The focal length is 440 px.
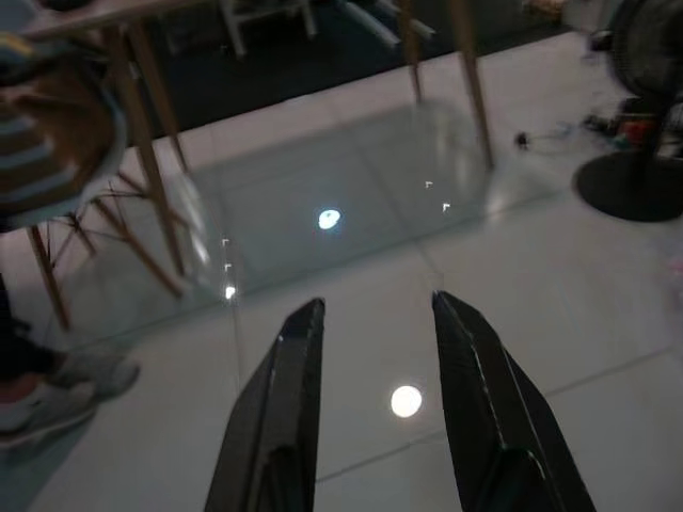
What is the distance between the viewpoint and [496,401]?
7.3 centimetres

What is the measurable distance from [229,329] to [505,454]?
1053mm

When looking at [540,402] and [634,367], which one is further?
[634,367]

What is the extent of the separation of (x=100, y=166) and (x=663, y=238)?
4.331ft

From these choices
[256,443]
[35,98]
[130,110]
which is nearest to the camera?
[256,443]

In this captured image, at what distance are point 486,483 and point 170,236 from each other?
120.9 centimetres

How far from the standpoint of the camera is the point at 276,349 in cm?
8.6

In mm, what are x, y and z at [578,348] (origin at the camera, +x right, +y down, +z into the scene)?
(472, 186, 888)

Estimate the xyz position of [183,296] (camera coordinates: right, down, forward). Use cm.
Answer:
(-44.2, 10.6, 118.1)

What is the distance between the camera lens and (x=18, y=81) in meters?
0.892

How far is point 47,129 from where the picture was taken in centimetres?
84.7

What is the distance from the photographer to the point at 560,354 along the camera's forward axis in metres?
0.883

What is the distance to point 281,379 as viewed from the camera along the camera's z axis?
7.8 cm

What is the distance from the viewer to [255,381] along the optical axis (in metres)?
0.082

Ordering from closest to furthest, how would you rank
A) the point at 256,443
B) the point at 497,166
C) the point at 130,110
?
the point at 256,443 → the point at 130,110 → the point at 497,166

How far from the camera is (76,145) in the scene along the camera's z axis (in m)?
0.912

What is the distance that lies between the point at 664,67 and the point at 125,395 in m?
1.371

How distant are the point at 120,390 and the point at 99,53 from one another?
0.809 m

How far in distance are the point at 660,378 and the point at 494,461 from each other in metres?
0.981

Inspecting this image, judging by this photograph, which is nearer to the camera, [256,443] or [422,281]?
[256,443]

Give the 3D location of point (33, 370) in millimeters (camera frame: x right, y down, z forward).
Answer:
(-663, 240, 922)

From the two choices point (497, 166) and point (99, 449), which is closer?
point (99, 449)

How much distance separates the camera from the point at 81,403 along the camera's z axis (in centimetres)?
94.4
